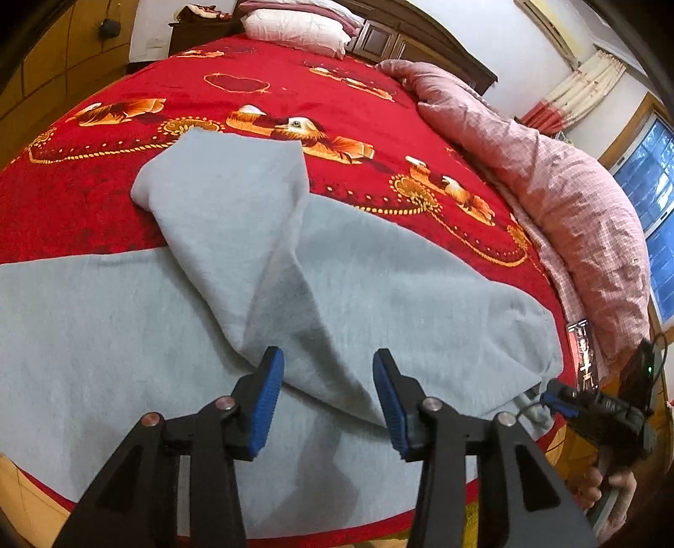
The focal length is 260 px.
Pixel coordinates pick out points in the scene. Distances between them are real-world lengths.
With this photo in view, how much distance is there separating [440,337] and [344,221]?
113 mm

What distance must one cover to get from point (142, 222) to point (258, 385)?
15.6cm

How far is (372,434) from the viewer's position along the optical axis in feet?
0.454

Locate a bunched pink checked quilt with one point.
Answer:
(559,210)

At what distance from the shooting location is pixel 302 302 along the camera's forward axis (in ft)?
0.436

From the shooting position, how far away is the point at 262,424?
75mm

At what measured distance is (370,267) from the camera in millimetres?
185

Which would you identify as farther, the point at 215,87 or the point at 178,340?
the point at 215,87

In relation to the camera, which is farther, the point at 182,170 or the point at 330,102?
the point at 330,102

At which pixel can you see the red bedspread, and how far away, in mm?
(346,104), 449 mm

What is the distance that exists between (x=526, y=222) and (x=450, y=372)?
1.746 ft

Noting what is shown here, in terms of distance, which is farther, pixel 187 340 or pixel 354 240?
pixel 354 240

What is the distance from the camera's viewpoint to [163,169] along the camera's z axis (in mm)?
168

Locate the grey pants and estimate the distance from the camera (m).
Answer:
[378, 275], 0.186 m

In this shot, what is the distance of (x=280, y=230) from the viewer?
0.538 feet

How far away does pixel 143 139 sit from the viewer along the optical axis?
0.654 feet

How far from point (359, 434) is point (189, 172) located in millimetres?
228

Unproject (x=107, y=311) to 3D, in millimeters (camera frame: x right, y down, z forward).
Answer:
(-130, 14, 112)

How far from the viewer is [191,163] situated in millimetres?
182

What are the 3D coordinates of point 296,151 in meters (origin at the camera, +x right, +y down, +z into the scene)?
(-0.029, -0.133, 0.227)
